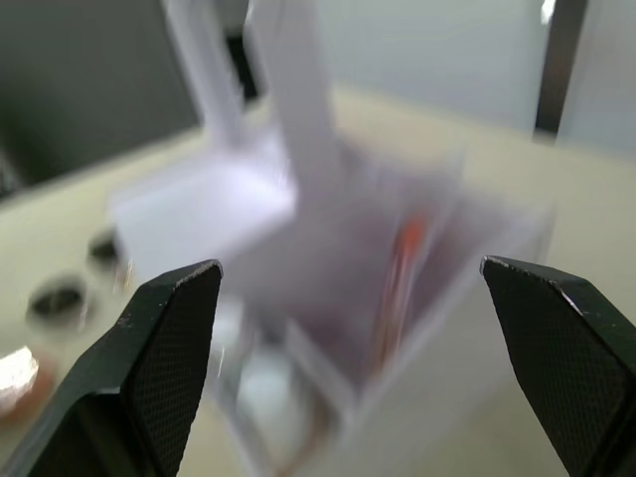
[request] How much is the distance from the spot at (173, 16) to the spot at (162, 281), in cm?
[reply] The distance from the spot at (173, 16) to the spot at (162, 281) is 29.1 cm.
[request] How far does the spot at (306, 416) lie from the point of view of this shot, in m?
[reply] The depth of the spot at (306, 416) is 0.176 m.
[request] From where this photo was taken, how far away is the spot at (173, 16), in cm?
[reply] Relative to the camera, the spot at (173, 16) sits at a depth of 29.2 cm.
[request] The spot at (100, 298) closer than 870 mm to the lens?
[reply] yes
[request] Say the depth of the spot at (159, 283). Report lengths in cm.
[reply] Relative to the camera, the spot at (159, 283) sits at a depth of 7.3 cm.
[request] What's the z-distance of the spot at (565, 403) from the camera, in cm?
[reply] The spot at (565, 403) lies at roughly 6.9 cm from the camera.
